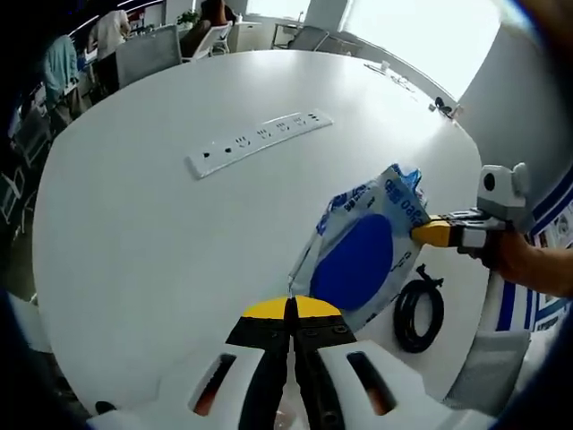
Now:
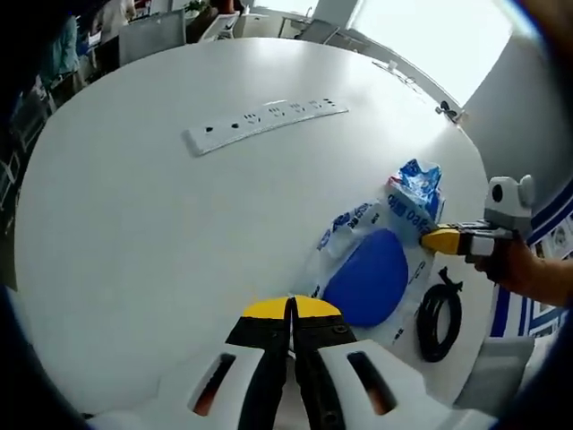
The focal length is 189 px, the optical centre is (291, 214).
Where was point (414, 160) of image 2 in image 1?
[398, 165]
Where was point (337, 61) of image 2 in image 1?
[329, 68]
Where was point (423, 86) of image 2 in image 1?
[416, 83]
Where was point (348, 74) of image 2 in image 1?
[341, 81]
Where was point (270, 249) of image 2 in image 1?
[260, 252]
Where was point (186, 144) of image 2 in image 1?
[190, 168]
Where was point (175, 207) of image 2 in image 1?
[185, 221]
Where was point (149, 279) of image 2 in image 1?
[168, 278]
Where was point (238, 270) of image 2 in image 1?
[235, 269]
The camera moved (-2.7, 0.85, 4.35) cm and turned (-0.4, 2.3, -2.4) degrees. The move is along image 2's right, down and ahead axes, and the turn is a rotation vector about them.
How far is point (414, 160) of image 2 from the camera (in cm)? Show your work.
In image 1: (398, 165)
Lens distortion: too large to triangulate
Depth by eye ≈ 28.4 cm
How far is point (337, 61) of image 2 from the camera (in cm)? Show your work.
In image 1: (329, 68)
Lens distortion: too large to triangulate
Depth by eye ≈ 54.4 cm
